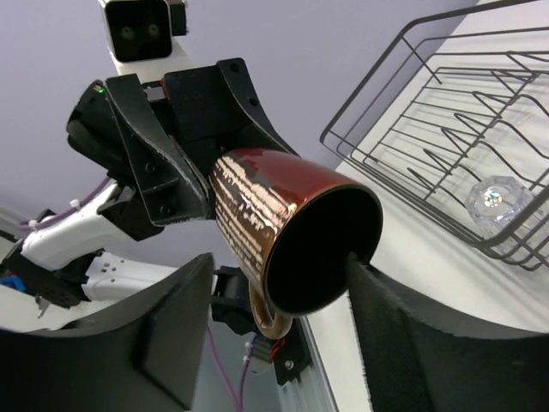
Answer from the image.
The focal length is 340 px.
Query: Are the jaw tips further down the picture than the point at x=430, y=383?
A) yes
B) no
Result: B) no
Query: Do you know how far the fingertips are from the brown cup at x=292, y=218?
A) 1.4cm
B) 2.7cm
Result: B) 2.7cm
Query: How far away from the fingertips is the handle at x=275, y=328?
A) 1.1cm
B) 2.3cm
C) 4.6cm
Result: C) 4.6cm
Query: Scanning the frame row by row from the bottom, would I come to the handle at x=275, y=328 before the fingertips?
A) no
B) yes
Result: B) yes
